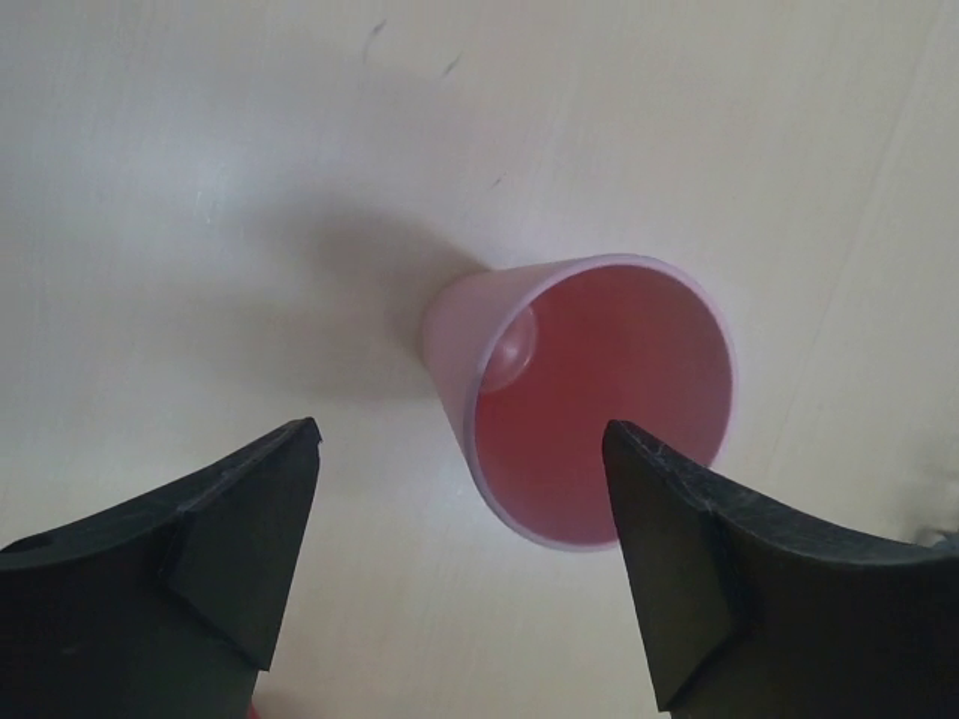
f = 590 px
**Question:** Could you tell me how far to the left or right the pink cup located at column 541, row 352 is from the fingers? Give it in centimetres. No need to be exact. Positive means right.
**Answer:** 3

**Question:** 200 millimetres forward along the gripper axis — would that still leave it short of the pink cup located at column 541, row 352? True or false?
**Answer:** false

